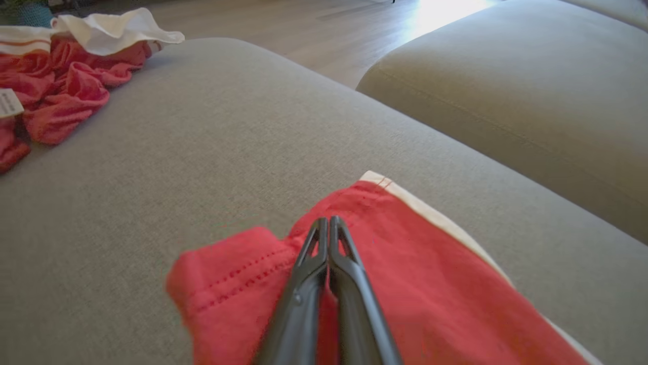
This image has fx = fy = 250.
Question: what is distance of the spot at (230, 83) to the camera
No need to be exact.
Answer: 0.30 meters.

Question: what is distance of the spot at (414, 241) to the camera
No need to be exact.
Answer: 0.14 meters.

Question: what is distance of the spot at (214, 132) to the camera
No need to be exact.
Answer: 0.24 meters.

